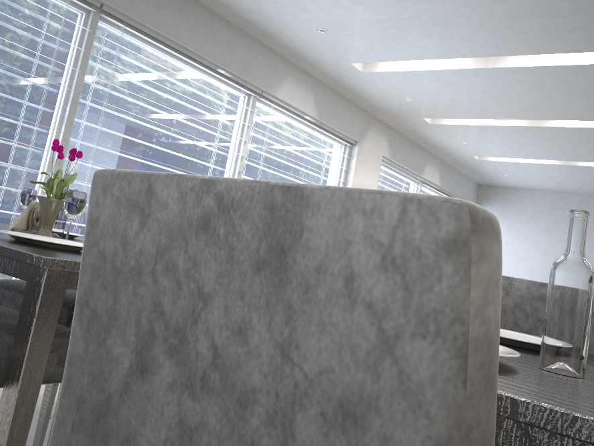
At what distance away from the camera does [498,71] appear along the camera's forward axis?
479 centimetres

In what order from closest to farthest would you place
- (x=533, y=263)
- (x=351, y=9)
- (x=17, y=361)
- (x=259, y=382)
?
1. (x=259, y=382)
2. (x=17, y=361)
3. (x=351, y=9)
4. (x=533, y=263)

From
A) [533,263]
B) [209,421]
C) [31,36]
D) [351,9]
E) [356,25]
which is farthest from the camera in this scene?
[533,263]

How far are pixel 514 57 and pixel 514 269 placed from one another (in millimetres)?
5755

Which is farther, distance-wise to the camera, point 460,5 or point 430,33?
point 430,33

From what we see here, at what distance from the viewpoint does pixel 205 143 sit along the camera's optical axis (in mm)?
4927

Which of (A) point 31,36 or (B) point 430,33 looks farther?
(B) point 430,33

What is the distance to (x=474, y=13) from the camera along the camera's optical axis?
3815 mm

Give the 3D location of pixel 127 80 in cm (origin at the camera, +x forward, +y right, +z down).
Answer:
(419, -123, -103)

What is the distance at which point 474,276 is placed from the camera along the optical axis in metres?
0.30

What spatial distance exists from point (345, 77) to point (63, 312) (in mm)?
4387

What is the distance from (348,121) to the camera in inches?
253

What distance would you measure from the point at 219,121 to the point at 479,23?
2256mm

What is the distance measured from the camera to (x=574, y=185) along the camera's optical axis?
8.85m

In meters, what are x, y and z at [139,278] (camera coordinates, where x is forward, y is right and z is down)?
(0.48, -0.13, 0.04)

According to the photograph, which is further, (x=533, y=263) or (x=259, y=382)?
(x=533, y=263)

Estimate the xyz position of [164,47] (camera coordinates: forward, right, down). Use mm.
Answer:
(4276, -986, -1305)

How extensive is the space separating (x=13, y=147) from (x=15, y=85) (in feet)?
1.24

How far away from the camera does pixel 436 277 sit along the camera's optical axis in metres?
0.31

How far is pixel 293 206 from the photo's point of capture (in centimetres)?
38

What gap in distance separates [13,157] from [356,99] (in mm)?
3765

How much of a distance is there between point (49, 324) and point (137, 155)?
3.45m

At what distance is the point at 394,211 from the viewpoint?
0.33 meters
